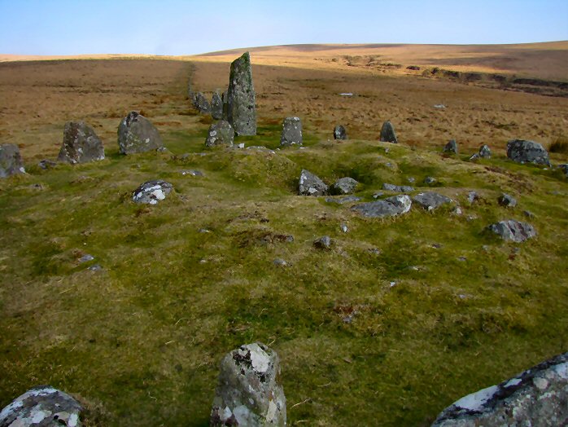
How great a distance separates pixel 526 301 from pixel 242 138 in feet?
69.3

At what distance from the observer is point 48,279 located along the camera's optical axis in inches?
449

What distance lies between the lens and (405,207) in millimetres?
14789

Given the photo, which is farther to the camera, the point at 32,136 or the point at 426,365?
the point at 32,136

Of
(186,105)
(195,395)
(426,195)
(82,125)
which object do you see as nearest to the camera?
(195,395)

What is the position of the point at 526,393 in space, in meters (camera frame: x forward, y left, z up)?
(5.36, -2.89, -2.14)

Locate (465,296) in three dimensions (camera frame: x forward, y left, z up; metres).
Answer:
(10.79, -4.37, -1.98)

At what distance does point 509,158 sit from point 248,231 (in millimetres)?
18617

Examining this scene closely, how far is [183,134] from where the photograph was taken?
31.3 m

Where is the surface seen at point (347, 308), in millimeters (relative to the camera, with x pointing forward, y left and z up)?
(10172, -1428, -2147)

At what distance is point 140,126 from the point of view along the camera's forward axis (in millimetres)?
23969

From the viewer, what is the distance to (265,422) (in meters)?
6.16

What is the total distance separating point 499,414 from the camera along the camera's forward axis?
208 inches

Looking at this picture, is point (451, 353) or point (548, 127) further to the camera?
point (548, 127)

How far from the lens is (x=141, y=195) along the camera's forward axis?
15.9 meters

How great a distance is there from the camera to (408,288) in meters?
11.0

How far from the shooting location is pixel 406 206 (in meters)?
14.8

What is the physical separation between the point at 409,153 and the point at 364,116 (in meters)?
20.7

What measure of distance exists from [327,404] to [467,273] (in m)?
6.24

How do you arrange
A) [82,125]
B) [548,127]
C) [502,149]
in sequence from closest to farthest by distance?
[82,125] → [502,149] → [548,127]

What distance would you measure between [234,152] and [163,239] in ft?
28.2

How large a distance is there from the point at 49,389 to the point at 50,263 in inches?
247

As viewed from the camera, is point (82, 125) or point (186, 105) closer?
point (82, 125)
